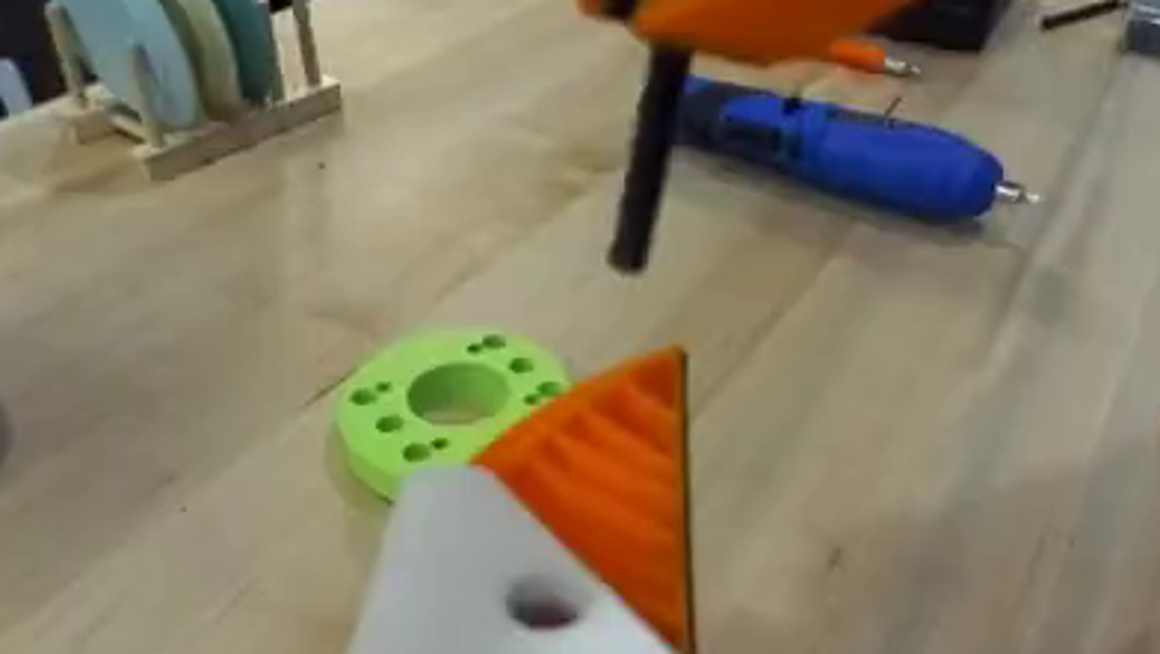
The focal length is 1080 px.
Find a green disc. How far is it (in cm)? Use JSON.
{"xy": [454, 383], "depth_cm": 42.7}
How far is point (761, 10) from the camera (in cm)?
10.0
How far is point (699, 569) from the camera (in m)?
0.372
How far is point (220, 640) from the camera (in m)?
0.337
